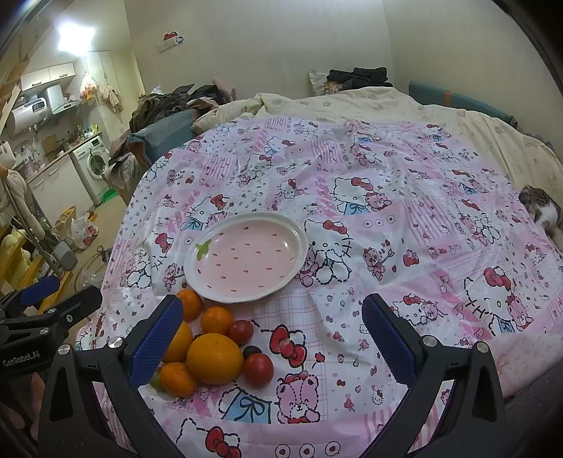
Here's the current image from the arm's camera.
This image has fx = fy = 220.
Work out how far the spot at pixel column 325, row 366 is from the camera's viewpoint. Approximately 7.7 in.
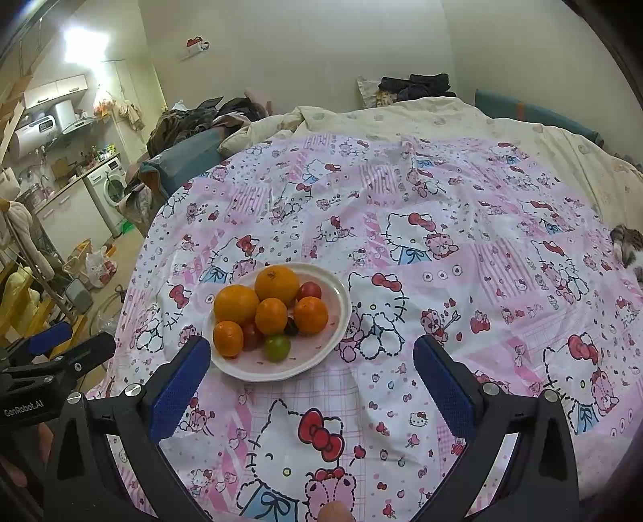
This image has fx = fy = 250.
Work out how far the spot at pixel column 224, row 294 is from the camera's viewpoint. Approximately 12.2 in.
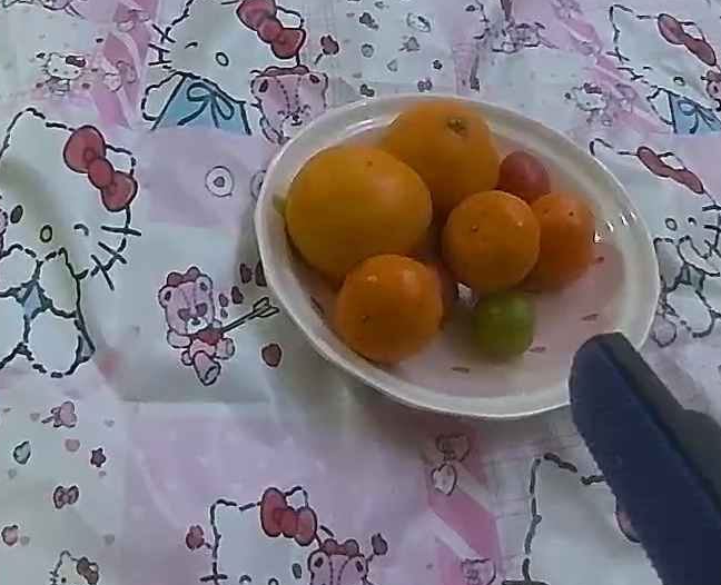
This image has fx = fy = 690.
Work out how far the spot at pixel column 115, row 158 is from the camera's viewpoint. Approximately 12.3 in.
